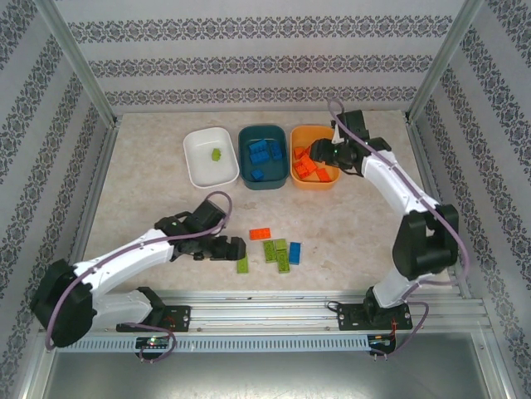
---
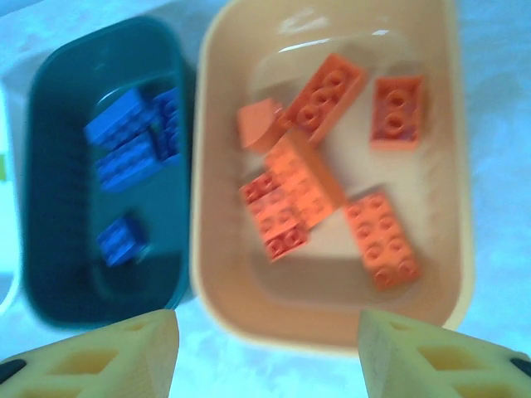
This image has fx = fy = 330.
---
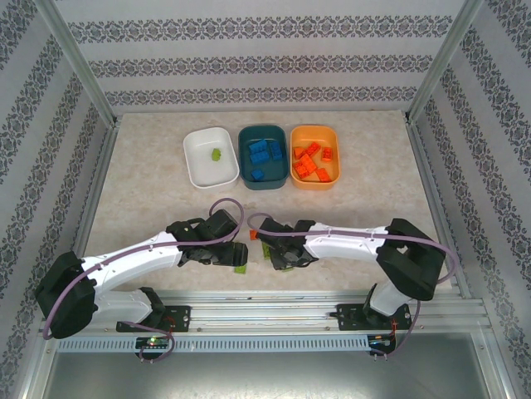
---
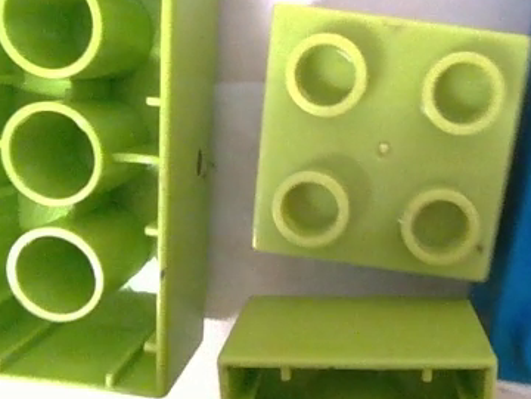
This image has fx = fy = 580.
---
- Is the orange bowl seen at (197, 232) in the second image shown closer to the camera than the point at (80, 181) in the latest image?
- nope
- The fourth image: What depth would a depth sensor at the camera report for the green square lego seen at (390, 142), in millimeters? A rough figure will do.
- 69 millimeters
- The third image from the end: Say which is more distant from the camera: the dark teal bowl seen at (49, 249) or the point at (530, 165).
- the dark teal bowl seen at (49, 249)
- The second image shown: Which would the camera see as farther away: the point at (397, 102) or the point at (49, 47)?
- the point at (49, 47)
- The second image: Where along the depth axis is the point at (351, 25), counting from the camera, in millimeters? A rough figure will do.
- 252 millimeters
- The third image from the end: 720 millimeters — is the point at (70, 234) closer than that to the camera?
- yep
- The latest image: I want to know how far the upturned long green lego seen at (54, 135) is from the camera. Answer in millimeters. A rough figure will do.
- 84 millimeters
